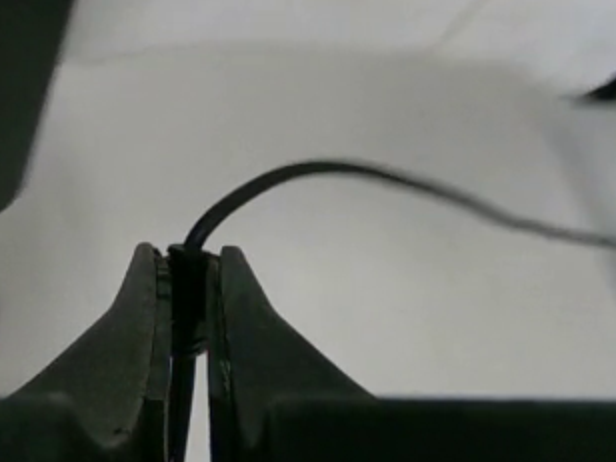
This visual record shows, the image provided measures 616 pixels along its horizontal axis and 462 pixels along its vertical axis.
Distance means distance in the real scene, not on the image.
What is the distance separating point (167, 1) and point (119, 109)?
0.452 metres

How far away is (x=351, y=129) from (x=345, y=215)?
0.074 metres

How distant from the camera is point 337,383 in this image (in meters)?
0.086

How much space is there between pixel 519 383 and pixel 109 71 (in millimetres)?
382

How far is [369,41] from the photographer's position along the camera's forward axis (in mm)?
215

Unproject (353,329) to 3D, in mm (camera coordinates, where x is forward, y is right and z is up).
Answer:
(551, 29, -65)

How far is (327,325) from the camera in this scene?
55.0 cm

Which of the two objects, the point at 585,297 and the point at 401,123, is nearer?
the point at 585,297

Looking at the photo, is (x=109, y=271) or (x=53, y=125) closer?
(x=109, y=271)

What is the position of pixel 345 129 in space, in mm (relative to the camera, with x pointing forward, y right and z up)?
(615, 28, 80)

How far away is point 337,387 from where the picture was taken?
85 mm

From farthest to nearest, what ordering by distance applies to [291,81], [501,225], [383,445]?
[291,81]
[501,225]
[383,445]

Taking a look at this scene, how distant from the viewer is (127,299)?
111 mm

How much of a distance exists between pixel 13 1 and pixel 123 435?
0.120 metres

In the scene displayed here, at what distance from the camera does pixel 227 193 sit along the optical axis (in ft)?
1.918

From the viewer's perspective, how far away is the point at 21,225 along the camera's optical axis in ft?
1.836

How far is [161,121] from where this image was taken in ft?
1.986

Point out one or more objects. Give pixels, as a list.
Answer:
- thin black cable [343, 171]
